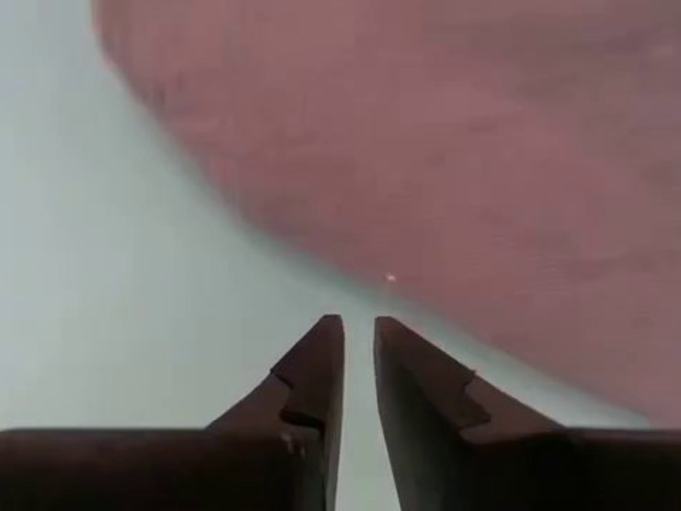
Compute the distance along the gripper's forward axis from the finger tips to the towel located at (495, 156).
9.5 cm
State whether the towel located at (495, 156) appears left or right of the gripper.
right
